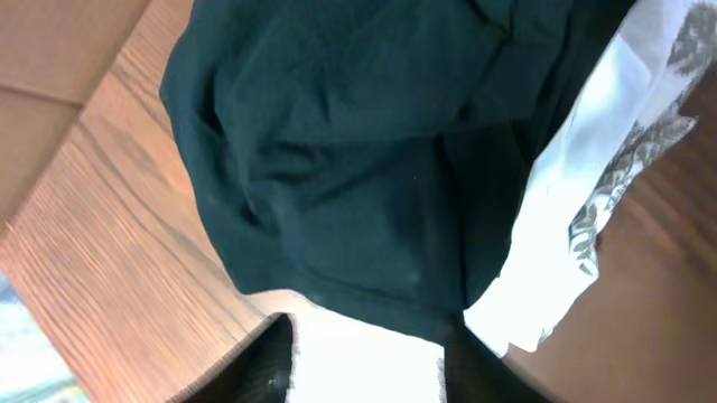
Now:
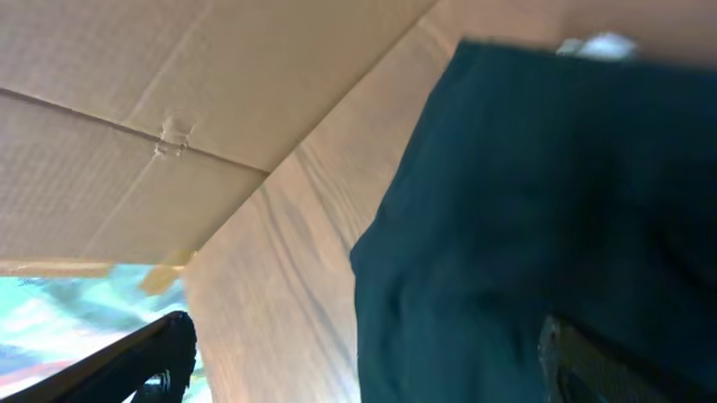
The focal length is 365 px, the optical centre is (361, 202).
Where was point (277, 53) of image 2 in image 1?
out of view
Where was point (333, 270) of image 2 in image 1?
[188, 192]
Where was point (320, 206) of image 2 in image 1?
[157, 126]
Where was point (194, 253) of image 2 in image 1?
[7, 227]
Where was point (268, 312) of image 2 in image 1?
[123, 263]
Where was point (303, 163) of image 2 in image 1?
[124, 82]
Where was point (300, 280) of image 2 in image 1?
[153, 214]
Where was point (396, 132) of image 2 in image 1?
hidden
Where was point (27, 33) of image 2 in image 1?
out of view
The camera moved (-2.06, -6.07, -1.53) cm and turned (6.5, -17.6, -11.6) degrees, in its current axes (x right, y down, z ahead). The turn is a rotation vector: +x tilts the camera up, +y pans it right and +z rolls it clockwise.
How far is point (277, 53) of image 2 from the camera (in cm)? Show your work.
In image 1: out of view, so can't triangulate
Estimated depth: about 33.9 cm
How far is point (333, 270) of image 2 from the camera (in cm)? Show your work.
In image 1: (188, 192)
Lens distortion: small
With the camera's turn undone = (188, 192) rotated by (-6.5, 17.6, 11.6) degrees = (312, 212)
Shift in y = 212 - 270 = -58 px
Pixels from centre = 212 - 202 = 10 px
Depth = (focal length * move down - pixels from centre * move ahead) / shift = (365 * (-6.07) - 10 * (-1.53)) / (-58) = (-2215.55 - (-15.3)) / (-58) = -2200.25 / (-58) = 37.9 cm
